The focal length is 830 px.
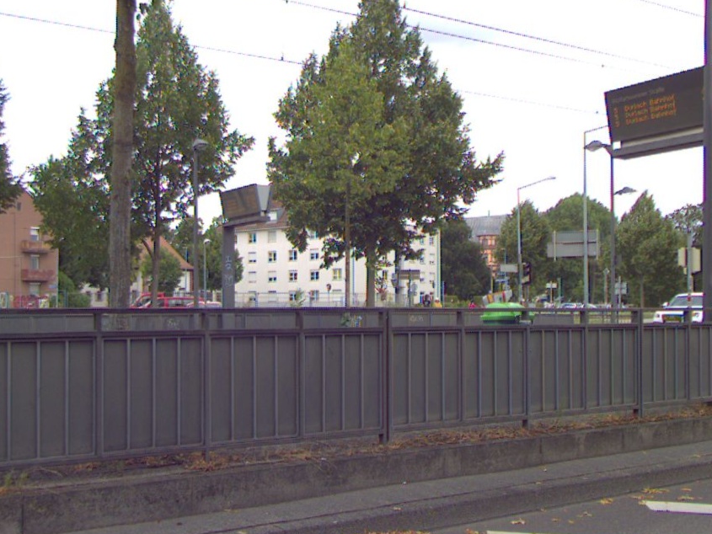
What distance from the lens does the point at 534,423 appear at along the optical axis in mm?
6924

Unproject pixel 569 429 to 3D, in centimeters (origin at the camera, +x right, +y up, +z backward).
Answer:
(171, -127, -693)

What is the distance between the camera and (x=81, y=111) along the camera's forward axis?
1137 inches

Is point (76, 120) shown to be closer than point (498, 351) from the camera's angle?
No

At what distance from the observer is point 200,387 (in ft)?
16.7

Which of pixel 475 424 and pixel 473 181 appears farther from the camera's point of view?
pixel 473 181

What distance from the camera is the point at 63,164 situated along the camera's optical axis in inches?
1123

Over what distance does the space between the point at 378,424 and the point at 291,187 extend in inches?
1092

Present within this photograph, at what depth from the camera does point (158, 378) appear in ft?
16.3

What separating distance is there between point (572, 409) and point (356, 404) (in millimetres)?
2535

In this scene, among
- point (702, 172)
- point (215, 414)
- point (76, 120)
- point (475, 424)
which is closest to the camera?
point (215, 414)

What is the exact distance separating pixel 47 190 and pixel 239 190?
37.7 ft

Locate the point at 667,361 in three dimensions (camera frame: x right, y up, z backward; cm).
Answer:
(285, -85, -798)

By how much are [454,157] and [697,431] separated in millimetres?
30717

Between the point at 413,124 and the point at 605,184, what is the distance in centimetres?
868

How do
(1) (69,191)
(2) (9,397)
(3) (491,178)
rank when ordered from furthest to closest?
(3) (491,178)
(1) (69,191)
(2) (9,397)

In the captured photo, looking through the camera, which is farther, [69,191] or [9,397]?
[69,191]

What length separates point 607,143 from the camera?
412 inches

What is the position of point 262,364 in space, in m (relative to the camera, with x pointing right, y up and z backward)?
(-0.62, -0.61, -5.40)

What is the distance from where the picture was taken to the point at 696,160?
8668 mm

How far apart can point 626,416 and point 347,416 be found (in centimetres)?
291

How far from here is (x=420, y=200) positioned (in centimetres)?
4090

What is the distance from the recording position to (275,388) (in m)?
5.45
